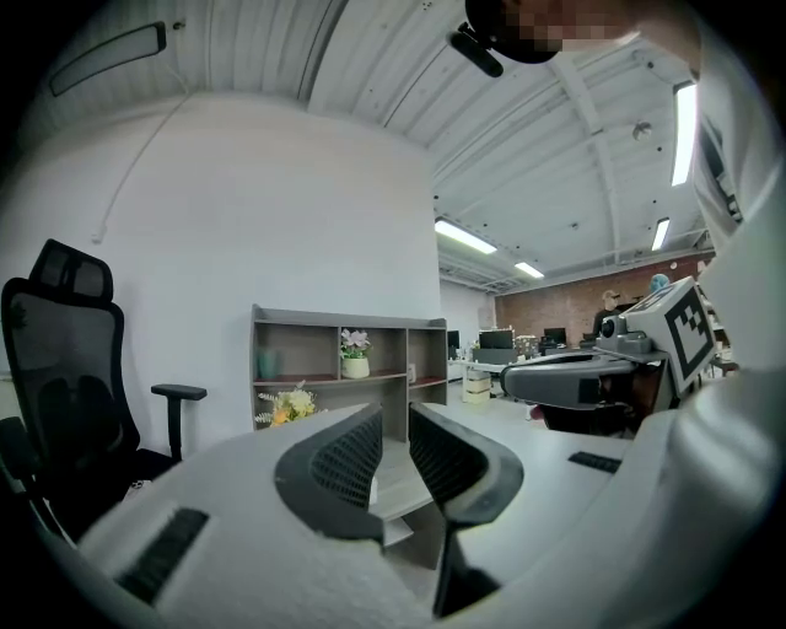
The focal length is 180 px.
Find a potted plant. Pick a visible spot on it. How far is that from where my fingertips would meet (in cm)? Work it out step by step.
Where the fingertips would meet: pixel (406, 399), depth ≈ 11.0 cm
Potted plant: pixel (356, 344), depth ≈ 67.9 cm
Ahead = object depth − fingertip depth = 67.9 − 11.0 = 56.9 cm
Right of the fingertips ≈ -14.4 cm
Down from the fingertips ≈ 6.1 cm
Distance = √(ahead² + right² + down²) = √(56.9² + (-14.4)² + 6.1²) = 59.0 cm
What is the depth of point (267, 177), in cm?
68.8
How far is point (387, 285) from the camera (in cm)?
95.1
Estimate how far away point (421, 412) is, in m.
0.094
